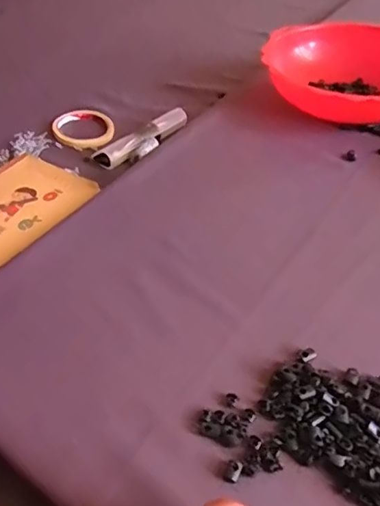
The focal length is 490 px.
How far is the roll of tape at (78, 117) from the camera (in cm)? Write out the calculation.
Edge pixels: (52, 131), (115, 128)
Real size ≈ 9.6 cm
Size in pixels = √((115 - 52)² + (131 - 128)²) = 63 px
Distance from the camera = focal length · real size / size in pixels = 490 · 9.6 / 63 = 74.7 cm
